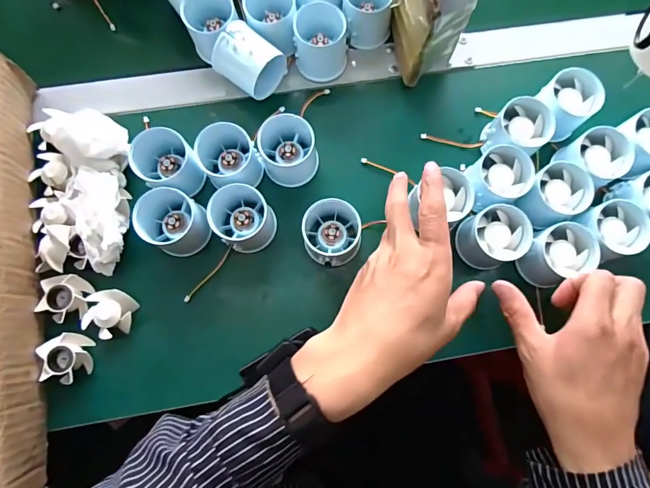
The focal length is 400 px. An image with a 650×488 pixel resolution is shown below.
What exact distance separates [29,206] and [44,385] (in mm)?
165

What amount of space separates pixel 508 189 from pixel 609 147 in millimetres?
112

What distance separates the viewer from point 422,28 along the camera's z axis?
357mm

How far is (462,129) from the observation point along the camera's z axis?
421mm

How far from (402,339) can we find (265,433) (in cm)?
10.9

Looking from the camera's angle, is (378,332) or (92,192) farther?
(92,192)

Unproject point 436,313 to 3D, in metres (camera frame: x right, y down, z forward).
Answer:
(0.081, 0.051, 0.287)

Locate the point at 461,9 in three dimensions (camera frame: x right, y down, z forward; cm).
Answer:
(11.8, -20.1, 33.8)

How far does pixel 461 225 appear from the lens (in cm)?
39.4

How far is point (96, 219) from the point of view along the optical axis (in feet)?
1.197

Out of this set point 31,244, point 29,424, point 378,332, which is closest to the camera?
point 378,332

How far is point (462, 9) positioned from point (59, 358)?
0.469m

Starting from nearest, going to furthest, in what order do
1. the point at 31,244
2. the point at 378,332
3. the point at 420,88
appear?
the point at 378,332 → the point at 31,244 → the point at 420,88

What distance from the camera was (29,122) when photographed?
41.7 cm

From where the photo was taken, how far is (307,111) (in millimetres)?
422

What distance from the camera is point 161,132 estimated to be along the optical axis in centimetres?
38.7

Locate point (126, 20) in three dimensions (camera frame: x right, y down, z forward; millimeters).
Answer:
(-360, -406, 753)

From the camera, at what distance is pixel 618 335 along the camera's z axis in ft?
0.930

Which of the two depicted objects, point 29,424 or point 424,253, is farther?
point 29,424

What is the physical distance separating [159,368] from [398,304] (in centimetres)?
24.5

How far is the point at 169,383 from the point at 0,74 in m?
0.320

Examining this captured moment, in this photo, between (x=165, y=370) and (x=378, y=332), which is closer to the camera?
(x=378, y=332)

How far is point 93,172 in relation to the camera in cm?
38.1
